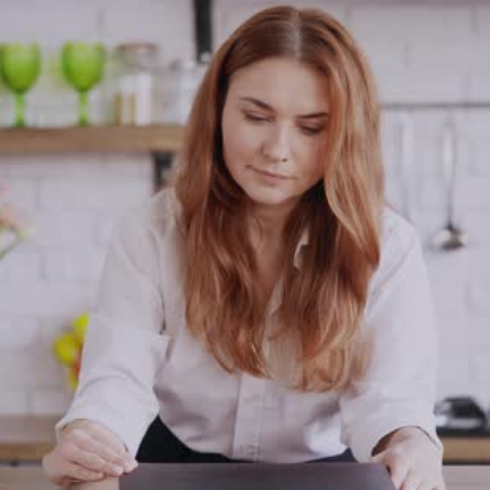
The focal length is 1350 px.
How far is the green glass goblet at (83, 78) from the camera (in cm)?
317.6
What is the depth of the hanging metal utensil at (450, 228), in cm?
326.6
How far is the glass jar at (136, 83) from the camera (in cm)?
319.9
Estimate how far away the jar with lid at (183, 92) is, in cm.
321.1
